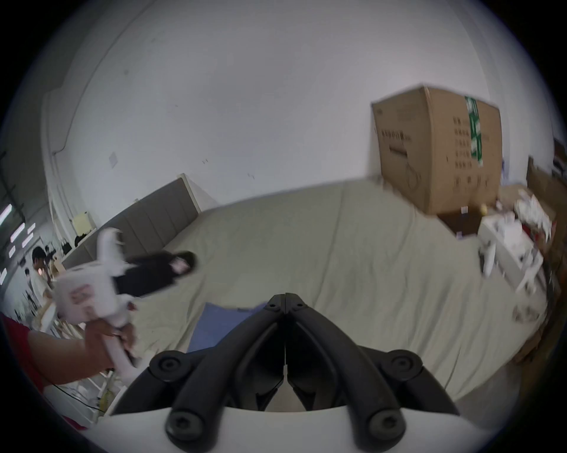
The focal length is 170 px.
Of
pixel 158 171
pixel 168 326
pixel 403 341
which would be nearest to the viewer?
pixel 403 341

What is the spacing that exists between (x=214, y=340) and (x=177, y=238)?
35.49 inches

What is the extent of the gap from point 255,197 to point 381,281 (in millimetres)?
1057

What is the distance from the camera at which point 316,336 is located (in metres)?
0.063

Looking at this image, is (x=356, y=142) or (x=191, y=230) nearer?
(x=356, y=142)

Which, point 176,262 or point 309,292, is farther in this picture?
point 309,292

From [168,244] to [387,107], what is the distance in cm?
155.1

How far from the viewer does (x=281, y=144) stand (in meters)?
1.030

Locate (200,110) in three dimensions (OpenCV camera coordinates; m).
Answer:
(-0.609, -0.861, 0.947)

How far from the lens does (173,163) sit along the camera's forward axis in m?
1.205

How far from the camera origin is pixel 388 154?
31.68 inches

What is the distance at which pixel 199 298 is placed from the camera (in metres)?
0.476

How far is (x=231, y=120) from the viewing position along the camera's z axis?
3.211ft

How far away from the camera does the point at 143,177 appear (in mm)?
1316

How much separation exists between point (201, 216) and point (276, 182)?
0.667 m

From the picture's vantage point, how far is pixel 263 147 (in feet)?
3.470

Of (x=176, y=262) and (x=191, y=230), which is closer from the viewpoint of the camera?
(x=176, y=262)

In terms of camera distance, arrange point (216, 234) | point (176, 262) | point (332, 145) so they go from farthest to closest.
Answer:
point (332, 145) > point (216, 234) > point (176, 262)

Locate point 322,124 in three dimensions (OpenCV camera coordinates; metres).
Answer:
(0.245, -0.653, 0.918)

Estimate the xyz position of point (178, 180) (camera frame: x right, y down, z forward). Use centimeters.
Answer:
(-86.2, -38.6, 117.4)

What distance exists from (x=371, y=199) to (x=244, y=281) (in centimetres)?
67.9

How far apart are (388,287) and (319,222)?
1.298ft

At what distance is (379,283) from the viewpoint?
0.365 metres
